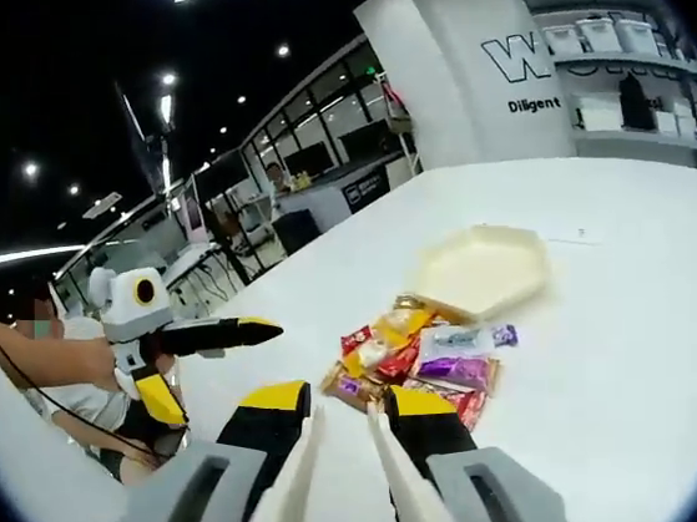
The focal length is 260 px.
Pixel 230,403 lies at roughly 312 millimetres from the camera.
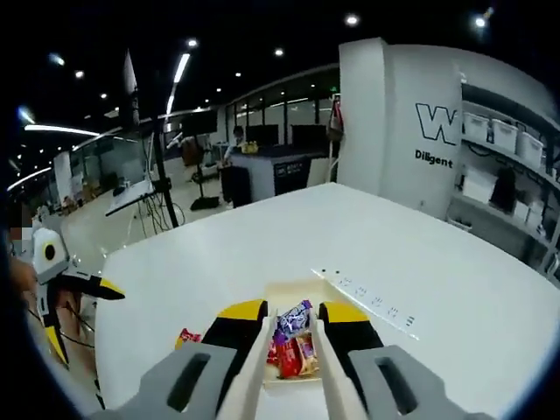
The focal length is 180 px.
Pixel 395,103 lies at roughly 1805 millimetres from the camera.
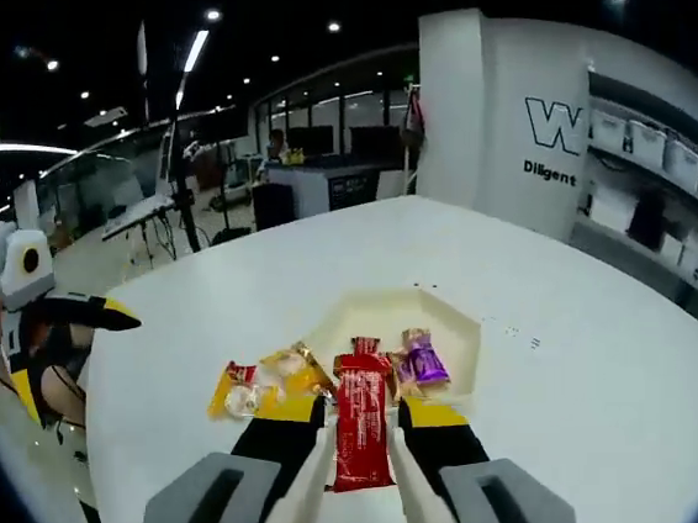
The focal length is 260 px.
Pixel 475,86 lies at roughly 1783 millimetres from the camera.
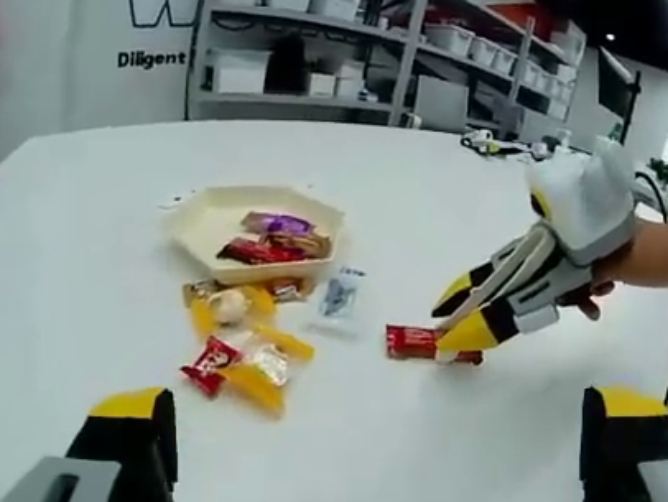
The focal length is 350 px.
Pixel 206,125 lies at roughly 936 millimetres from the camera.
